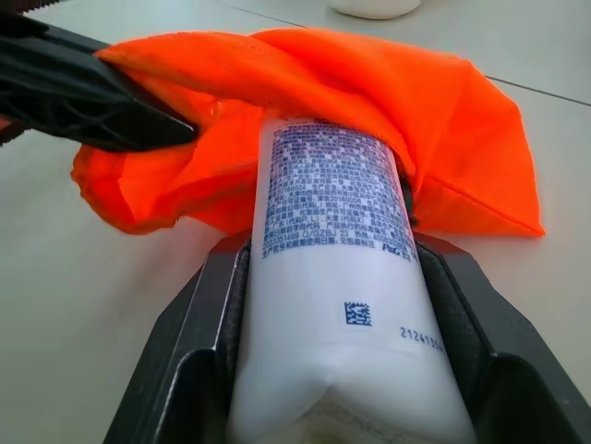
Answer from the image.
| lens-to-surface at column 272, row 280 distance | 6.6 cm. |
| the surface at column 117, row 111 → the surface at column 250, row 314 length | 7.6 cm. |
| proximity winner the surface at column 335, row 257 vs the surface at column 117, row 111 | The surface at column 335, row 257. |
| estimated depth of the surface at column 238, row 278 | 7.3 cm. |
